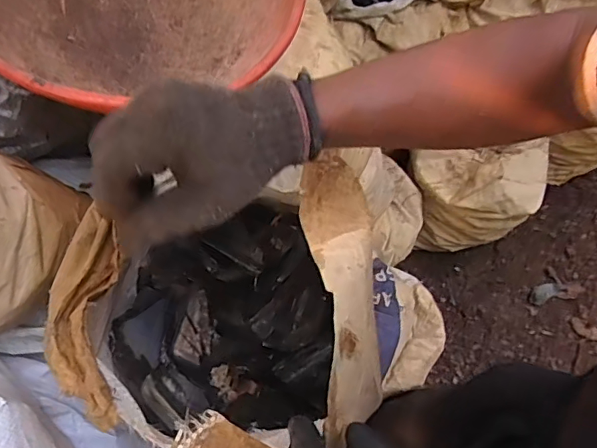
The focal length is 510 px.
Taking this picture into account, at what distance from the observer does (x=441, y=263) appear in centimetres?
143.2

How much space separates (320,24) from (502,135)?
35.7 centimetres

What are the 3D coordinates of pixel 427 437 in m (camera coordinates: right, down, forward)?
(0.139, 0.238, 0.590)

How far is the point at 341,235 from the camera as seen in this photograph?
445 mm

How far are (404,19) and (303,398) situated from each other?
705mm

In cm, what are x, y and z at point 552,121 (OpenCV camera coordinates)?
(17.2, -7.1, 38.1)

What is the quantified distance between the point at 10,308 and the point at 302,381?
1.020 feet

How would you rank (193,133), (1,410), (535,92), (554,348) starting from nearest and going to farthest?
(193,133), (535,92), (1,410), (554,348)

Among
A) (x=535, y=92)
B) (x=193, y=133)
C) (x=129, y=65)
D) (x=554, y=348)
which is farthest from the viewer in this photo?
(x=554, y=348)

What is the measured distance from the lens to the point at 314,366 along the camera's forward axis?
0.523m

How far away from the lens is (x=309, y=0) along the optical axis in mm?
663

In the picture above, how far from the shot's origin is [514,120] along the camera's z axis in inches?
14.73

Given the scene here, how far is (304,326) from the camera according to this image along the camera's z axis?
0.569 m

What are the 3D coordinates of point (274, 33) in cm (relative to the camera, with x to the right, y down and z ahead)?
(-3.1, -21.7, 58.7)

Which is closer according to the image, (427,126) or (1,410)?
(427,126)

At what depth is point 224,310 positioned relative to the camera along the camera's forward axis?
0.580 metres

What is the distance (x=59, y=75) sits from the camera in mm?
566

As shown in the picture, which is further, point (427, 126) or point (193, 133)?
point (427, 126)

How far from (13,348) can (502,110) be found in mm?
602

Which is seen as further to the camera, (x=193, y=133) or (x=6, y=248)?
(x=6, y=248)

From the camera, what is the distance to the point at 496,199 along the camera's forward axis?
1.143 metres

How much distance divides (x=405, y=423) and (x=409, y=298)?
1.319ft

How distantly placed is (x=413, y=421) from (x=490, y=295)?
0.813 metres
